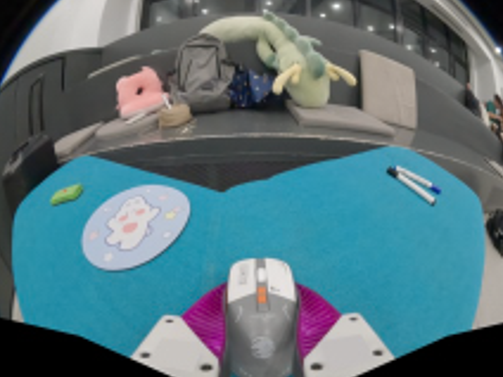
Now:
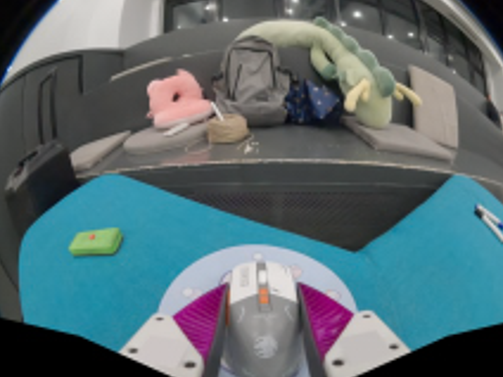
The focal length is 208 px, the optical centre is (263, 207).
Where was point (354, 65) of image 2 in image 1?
[290, 52]
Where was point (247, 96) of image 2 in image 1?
[194, 87]
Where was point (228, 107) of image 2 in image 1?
[178, 98]
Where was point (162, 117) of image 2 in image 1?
[127, 108]
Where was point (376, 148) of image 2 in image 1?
[300, 123]
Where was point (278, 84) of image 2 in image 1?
[223, 74]
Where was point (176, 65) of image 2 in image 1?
[143, 62]
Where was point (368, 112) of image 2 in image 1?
[302, 94]
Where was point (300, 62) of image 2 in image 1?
[247, 54]
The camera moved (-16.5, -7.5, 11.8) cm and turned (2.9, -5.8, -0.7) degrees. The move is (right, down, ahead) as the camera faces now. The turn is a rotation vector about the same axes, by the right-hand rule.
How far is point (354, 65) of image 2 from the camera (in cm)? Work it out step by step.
Match in image 1: (290, 52)
Lens distortion: too large to triangulate
Estimated depth ≈ 62.8 cm
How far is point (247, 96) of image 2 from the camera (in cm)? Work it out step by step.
Match in image 1: (194, 87)
Lens distortion: too large to triangulate
Estimated depth ≈ 76.1 cm
